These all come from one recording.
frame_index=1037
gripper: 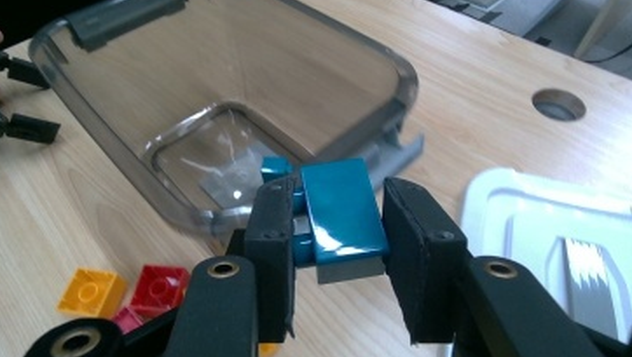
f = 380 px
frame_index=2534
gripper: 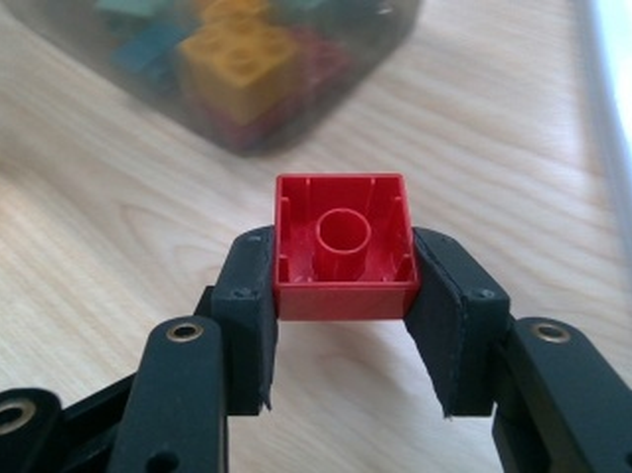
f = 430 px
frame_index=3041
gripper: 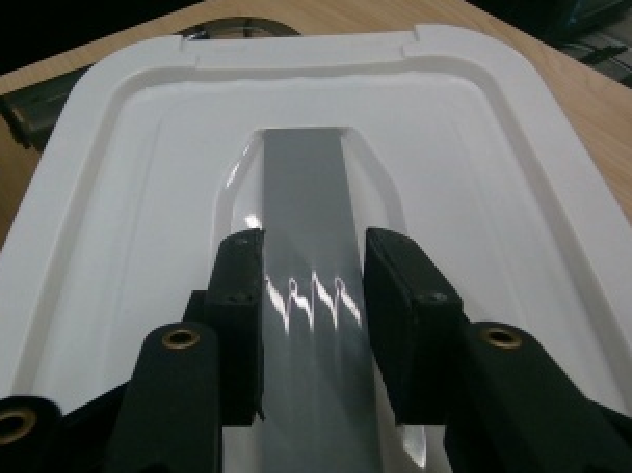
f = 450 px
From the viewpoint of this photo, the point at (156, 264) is 12.8 cm away.
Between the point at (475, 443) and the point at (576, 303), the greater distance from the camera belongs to the point at (576, 303).
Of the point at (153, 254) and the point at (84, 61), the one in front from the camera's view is the point at (153, 254).
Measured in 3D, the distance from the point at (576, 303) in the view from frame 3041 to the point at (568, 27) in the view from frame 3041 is 157.2 cm.
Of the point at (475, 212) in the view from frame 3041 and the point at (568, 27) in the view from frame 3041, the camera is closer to the point at (475, 212) in the view from frame 3041.
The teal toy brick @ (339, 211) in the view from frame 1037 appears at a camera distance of 10.2 cm.
